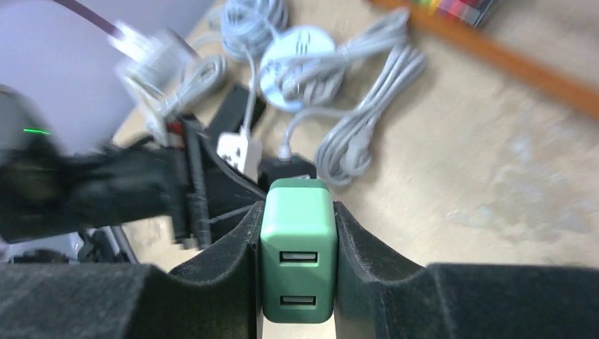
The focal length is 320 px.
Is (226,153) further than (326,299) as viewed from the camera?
Yes

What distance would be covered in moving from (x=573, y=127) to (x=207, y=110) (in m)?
0.463

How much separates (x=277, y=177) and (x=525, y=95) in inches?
10.16

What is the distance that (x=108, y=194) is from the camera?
22.4cm

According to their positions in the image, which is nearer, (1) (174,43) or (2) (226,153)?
(1) (174,43)

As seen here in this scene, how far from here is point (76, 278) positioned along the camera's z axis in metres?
0.034

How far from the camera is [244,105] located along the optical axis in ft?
1.445

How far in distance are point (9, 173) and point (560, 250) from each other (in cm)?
39.8

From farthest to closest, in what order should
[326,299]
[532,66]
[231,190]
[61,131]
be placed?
[61,131] > [532,66] > [231,190] > [326,299]

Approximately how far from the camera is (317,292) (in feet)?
0.352

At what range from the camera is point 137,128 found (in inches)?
23.36

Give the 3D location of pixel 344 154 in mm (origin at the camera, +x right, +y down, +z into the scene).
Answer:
(50, -17, 363)

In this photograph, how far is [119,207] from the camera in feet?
0.754

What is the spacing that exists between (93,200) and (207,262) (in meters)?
0.186

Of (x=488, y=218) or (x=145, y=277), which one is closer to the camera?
(x=145, y=277)

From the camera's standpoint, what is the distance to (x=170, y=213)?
0.776ft

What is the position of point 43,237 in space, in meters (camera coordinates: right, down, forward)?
(-0.178, 0.047, 0.221)

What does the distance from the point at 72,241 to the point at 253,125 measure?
1.380 ft

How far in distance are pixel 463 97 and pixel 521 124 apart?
0.203ft

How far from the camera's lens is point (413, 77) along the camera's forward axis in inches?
14.23

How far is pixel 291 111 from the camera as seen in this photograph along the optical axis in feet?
1.358

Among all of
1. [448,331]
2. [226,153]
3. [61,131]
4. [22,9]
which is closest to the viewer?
[448,331]

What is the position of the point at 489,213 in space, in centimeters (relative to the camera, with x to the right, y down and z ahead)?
(18.3, 4.2, 30.3)
